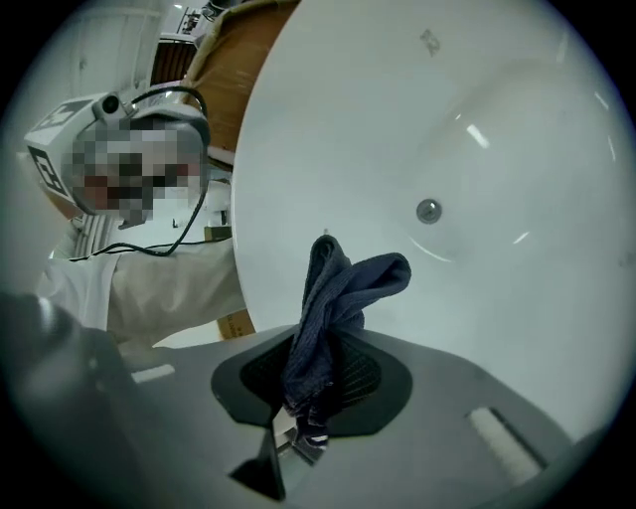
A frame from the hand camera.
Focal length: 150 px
What's farther from the viewpoint: pixel [396, 136] or the cloth at [341, 284]? Farther: pixel [396, 136]
Along the viewing direction, how far away is pixel [287, 345], in millimeters? A rough figure will do. Somewhere near 83mm.
What's the range from the camera to pixel [386, 224], in millimeters? A rough figure will do. It's 367mm away.
Checking: how far is the cloth at [341, 284] from pixel [353, 180], in millimeters? A rough figure will do. 323mm
Pixel [353, 180] — depth, in millimeters? A rough figure will do. Close to 342mm.
Could you work out the distance between pixel [217, 143] and pixel [396, 136], in millimeters? A rough figure will do. I'd say 453mm.
